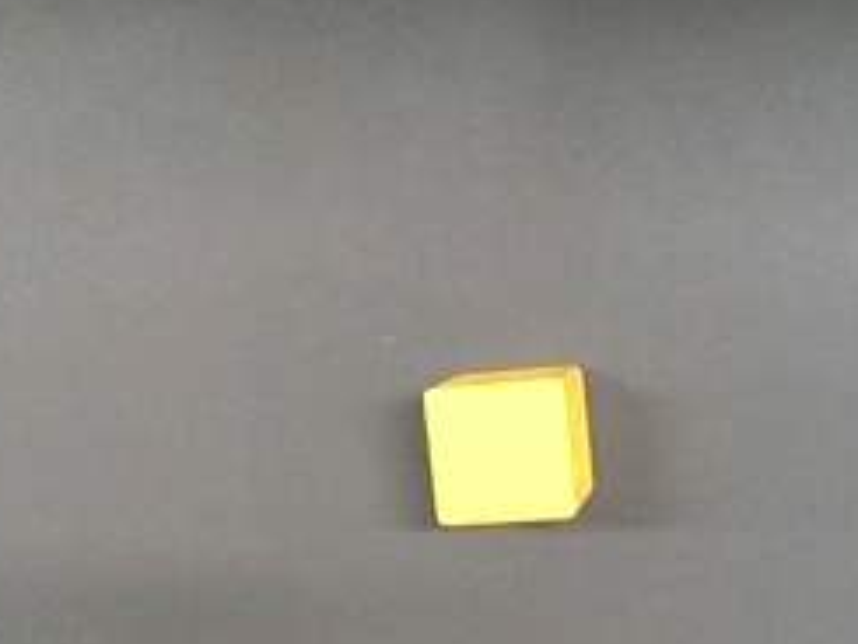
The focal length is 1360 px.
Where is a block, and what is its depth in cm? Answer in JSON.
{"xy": [506, 432], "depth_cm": 47.5}
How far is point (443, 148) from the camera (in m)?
0.512
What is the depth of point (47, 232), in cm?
54.4
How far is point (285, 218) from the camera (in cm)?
52.6
